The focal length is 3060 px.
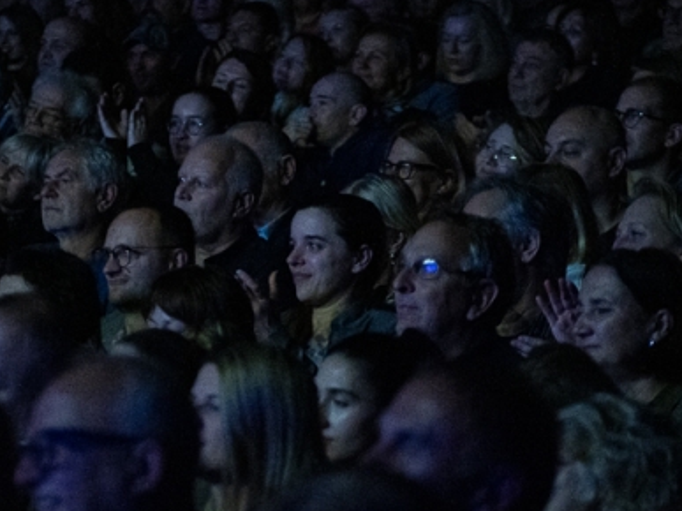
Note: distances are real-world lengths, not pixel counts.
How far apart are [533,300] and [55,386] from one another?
3104 mm

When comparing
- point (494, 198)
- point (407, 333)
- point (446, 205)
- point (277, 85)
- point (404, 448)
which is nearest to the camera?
point (404, 448)

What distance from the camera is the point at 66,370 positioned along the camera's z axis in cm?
563

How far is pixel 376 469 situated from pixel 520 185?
4.33 meters

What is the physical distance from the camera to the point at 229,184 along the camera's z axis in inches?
403

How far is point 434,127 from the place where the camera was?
1090cm

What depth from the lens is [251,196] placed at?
10304 millimetres

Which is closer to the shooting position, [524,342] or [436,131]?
[524,342]

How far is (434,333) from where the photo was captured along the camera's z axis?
783 cm

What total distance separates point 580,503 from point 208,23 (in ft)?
33.9

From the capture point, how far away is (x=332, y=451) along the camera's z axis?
20.7ft

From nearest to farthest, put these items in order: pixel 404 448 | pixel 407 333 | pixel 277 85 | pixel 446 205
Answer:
1. pixel 404 448
2. pixel 407 333
3. pixel 446 205
4. pixel 277 85

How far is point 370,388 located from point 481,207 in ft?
7.71

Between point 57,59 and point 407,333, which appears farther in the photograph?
point 57,59

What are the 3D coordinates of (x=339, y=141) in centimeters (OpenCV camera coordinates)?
(-1, -45, 1208)

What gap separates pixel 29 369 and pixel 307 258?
222cm

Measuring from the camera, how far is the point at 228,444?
5740mm

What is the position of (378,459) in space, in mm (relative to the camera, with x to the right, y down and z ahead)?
(63, 344, 5171)

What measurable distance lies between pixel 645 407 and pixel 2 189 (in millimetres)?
5985

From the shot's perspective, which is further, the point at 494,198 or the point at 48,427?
the point at 494,198

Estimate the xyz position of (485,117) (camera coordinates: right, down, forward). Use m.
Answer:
(0.56, -0.54, 11.95)

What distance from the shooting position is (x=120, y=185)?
10.6 m

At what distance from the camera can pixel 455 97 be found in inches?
504
